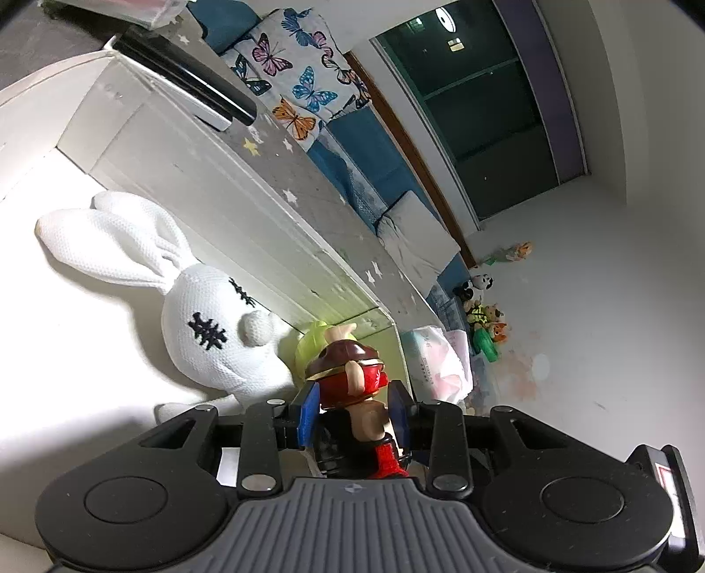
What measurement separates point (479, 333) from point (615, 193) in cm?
204.3

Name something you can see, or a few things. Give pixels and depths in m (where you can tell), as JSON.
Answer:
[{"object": "white plush rabbit", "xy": [207, 326], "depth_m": 0.134}, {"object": "small figurine", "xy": [348, 375], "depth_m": 0.159}, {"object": "green toy", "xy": [309, 346]}, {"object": "white container", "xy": [212, 194], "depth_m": 0.169}]

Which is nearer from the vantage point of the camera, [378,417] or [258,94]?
[378,417]

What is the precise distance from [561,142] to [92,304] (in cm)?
341.7

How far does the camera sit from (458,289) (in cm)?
254.5

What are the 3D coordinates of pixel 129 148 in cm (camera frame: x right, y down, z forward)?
(-12.3, -8.8, 13.1)

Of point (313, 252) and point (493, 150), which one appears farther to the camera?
point (493, 150)

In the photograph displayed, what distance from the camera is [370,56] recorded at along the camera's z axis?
172.8 centimetres

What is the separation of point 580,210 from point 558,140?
2.283ft

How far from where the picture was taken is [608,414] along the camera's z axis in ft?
5.172

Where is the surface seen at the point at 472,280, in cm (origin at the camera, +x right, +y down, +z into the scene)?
(97.3, -25.1, 260.8)

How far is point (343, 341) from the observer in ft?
0.569

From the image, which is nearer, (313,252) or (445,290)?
(313,252)

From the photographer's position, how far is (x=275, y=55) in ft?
3.509

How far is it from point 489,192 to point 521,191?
36.5 centimetres

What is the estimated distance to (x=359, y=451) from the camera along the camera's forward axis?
14.5cm

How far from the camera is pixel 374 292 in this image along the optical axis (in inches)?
19.03

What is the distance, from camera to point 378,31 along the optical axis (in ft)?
4.339
